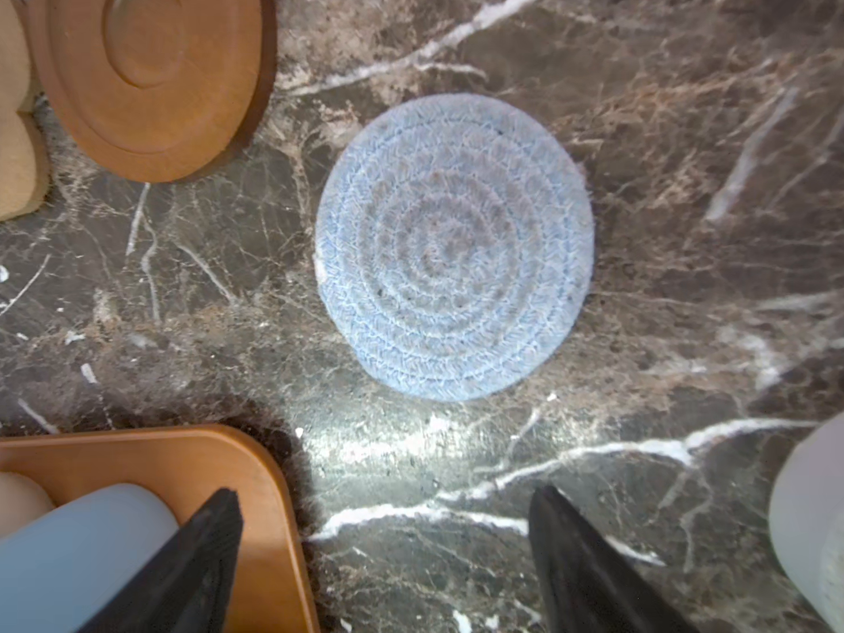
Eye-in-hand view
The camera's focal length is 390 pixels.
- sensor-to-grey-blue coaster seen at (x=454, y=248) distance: 14.6 centimeters
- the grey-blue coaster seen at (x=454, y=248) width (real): 10.4 centimeters
